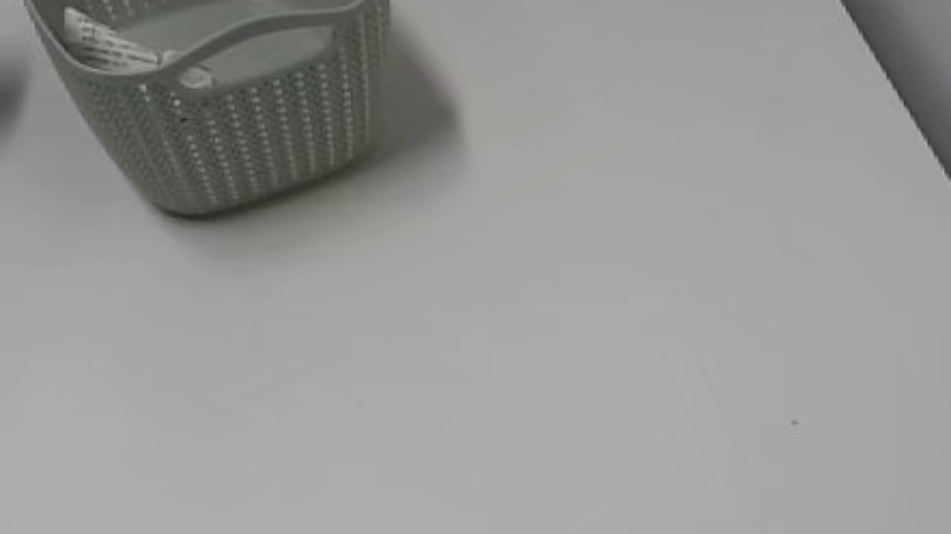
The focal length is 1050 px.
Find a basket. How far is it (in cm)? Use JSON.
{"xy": [282, 18], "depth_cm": 43.8}
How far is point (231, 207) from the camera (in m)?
0.502
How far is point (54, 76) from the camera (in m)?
0.572
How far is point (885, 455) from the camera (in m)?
0.401
